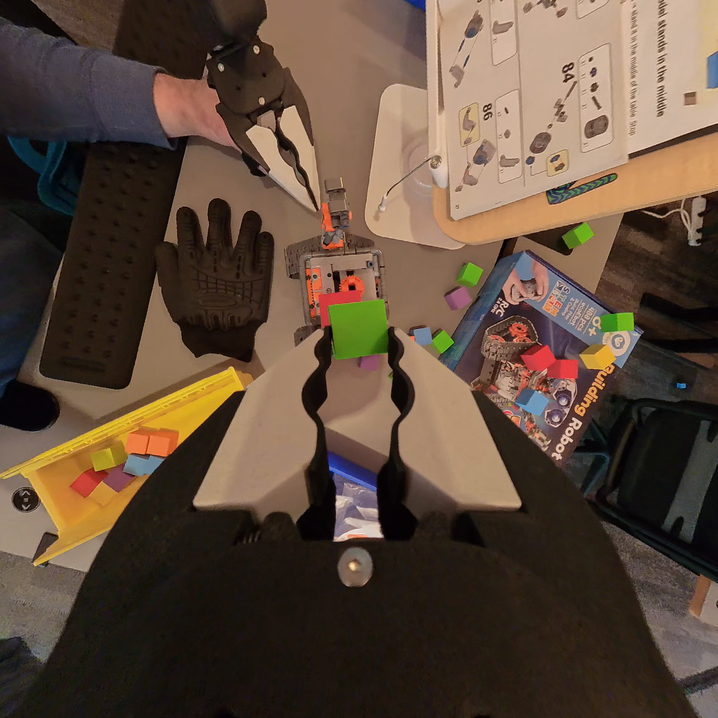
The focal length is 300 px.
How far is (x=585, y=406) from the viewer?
1.448ft

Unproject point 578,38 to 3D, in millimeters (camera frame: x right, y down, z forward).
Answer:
(162, -236, 222)

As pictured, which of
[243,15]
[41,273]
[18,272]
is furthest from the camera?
[41,273]

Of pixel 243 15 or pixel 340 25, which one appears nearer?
pixel 243 15

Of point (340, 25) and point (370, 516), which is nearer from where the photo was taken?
point (370, 516)

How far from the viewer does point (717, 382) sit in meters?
1.766

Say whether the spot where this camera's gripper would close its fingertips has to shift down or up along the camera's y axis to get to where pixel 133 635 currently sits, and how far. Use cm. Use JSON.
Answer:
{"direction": "down", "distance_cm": 5.4}

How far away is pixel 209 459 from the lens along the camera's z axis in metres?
0.071

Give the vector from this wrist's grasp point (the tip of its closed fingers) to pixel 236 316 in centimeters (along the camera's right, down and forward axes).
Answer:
(-17.0, -4.4, 26.5)

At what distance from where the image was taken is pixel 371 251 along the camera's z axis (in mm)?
342

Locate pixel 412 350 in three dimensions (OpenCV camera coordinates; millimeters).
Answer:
(20, -3, 113)

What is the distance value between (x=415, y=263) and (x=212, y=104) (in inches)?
12.47

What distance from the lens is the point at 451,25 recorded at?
0.270 metres

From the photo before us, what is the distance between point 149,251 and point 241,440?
0.448 meters

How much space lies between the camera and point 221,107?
1.014 ft

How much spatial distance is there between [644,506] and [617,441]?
0.850 feet

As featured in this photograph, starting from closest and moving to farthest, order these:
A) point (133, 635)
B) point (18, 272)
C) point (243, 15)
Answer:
point (133, 635) → point (243, 15) → point (18, 272)

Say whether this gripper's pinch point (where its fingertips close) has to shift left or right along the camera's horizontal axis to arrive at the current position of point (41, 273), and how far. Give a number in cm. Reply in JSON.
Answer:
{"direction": "left", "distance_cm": 41.6}

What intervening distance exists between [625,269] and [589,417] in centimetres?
178.7

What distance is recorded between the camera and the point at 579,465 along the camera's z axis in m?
1.696

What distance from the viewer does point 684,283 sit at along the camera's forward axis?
5.649ft

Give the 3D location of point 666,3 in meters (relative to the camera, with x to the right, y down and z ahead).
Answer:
(0.199, -0.230, 0.195)

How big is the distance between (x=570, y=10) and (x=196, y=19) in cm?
45.6

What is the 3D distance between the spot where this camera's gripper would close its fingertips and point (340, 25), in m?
0.553

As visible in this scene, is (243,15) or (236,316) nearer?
(243,15)

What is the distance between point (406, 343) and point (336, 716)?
0.319 ft

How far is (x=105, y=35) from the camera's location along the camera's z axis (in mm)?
1335
